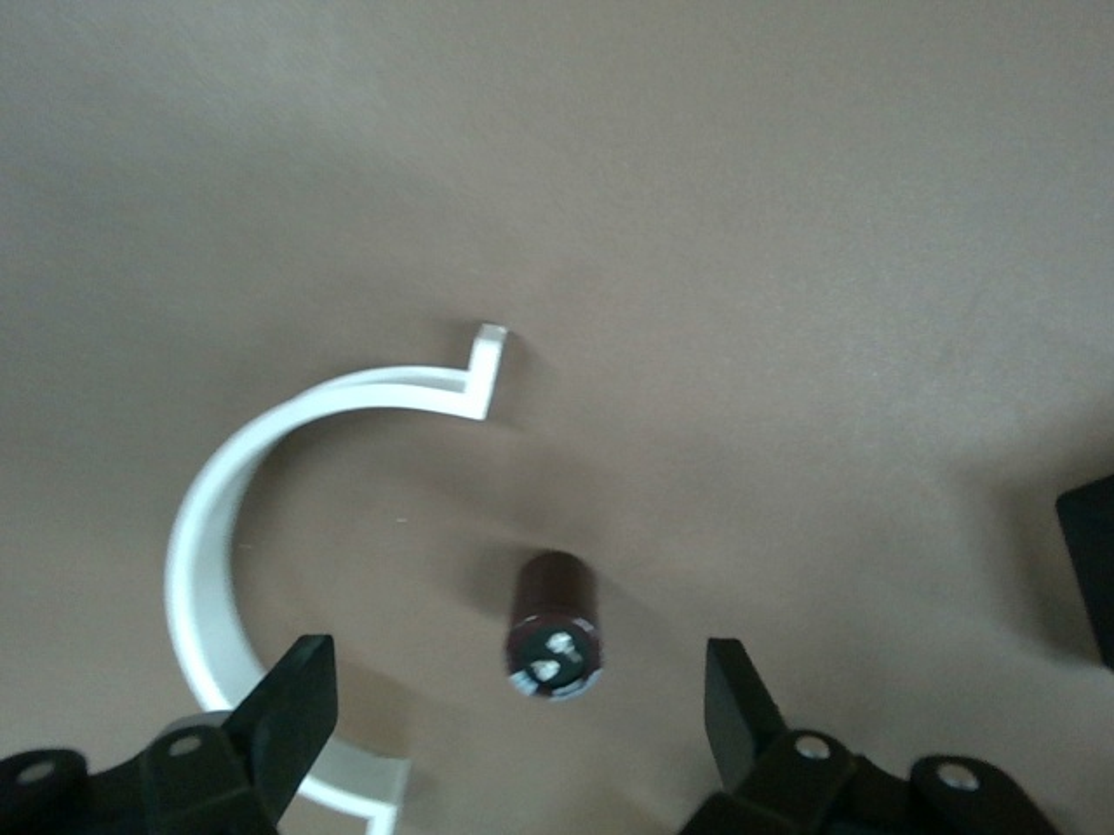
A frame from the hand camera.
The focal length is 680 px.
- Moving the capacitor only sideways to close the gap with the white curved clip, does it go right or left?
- Left.
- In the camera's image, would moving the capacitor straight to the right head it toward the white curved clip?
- No.
